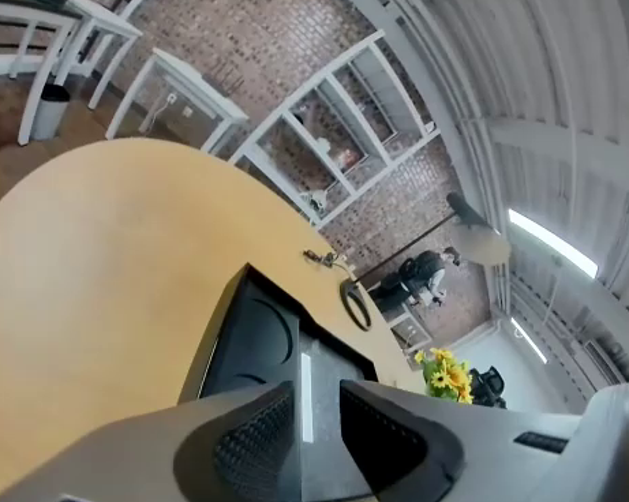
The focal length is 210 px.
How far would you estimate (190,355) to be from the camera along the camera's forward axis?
154 mm

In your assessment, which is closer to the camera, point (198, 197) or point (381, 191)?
point (198, 197)

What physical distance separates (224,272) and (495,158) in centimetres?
334.1

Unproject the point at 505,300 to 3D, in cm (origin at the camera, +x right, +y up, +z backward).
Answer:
(429.7, -101.6, -352.6)

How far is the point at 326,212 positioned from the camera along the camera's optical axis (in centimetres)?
206.3

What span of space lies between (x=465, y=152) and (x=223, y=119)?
2.80 m

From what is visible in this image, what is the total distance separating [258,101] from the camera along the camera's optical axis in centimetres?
185.1

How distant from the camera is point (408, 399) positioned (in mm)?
71

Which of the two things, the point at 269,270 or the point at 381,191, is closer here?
the point at 269,270

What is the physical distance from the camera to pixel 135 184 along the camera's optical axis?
0.23 metres

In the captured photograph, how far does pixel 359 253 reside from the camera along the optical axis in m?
2.89

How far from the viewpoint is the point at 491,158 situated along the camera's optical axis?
1889 mm

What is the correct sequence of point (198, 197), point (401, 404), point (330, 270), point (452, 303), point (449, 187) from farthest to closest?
point (452, 303), point (449, 187), point (330, 270), point (198, 197), point (401, 404)

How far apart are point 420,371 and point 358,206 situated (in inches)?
90.60

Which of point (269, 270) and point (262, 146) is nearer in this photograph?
point (269, 270)

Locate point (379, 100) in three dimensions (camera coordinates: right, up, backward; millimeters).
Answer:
(652, 1563, -1846)

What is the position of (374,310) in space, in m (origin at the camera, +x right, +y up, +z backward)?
(0.245, -0.240, -0.797)

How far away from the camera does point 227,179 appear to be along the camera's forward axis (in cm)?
48.3

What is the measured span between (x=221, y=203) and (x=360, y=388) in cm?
39.3

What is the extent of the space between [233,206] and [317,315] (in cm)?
28.6

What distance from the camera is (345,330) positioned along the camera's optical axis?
461mm

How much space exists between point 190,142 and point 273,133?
0.89 metres

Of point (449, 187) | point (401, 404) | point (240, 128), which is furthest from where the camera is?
point (449, 187)
